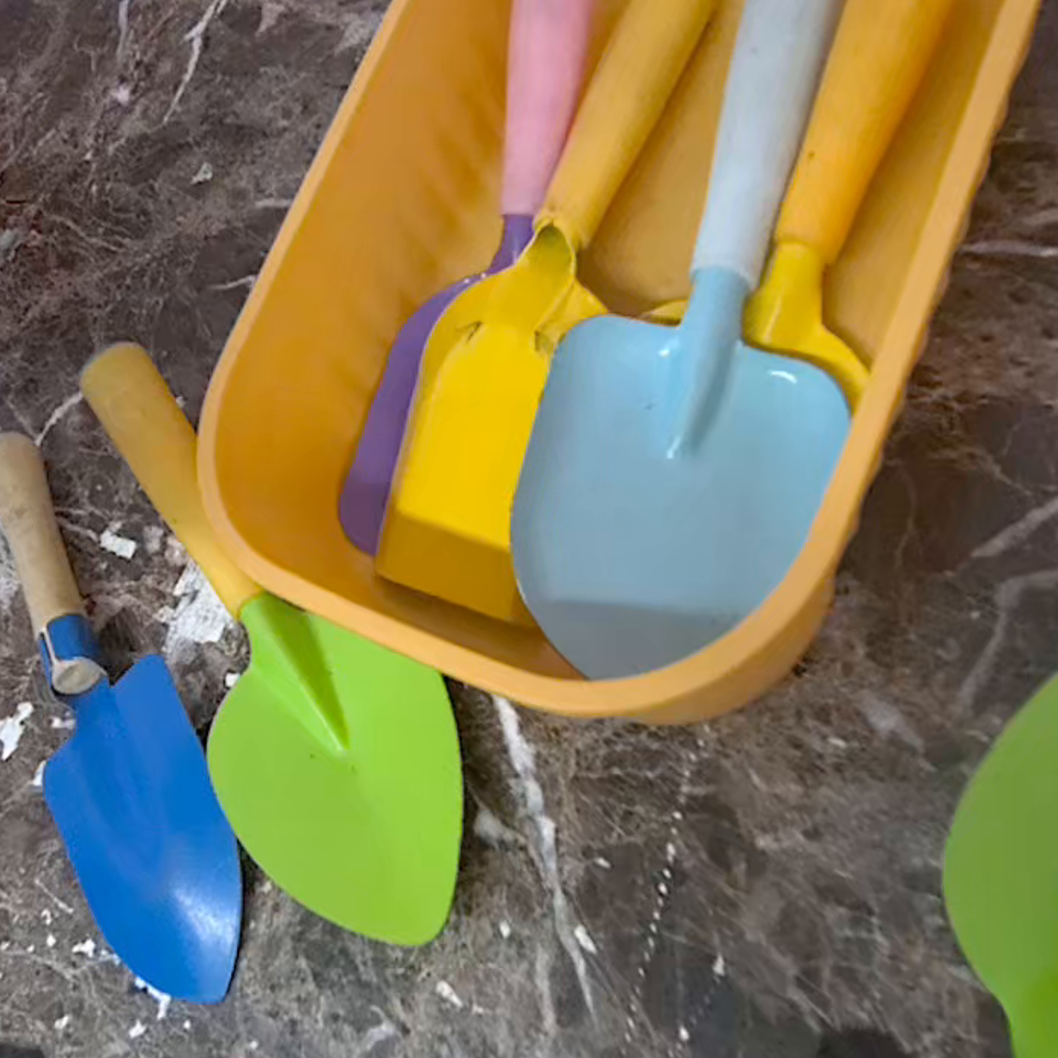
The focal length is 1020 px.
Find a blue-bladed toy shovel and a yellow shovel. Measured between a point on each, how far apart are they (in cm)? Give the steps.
Blue-bladed toy shovel: at (151, 844), depth ≈ 30.3 cm
Yellow shovel: at (444, 540), depth ≈ 28.3 cm
Gap in the image plane ≈ 12.1 cm
Depth gap = 30.3 − 28.3 = 2.0 cm
Straight-line distance = √(gap in the image plane² + depth gap²) = √(12.1² + 2.0²) = 12.3 cm
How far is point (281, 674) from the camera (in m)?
0.304
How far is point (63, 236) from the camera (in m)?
0.447
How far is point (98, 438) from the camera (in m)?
0.390
